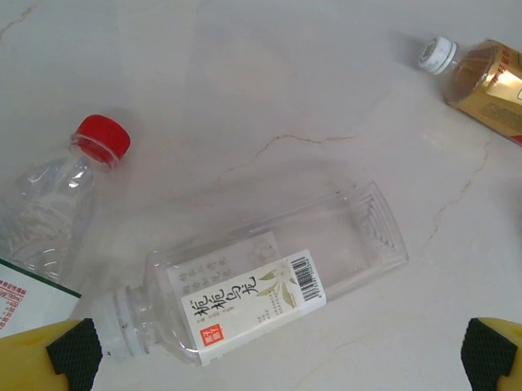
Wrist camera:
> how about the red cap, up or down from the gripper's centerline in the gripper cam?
up
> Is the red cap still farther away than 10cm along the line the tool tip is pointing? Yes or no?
yes
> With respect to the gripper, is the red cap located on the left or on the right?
left
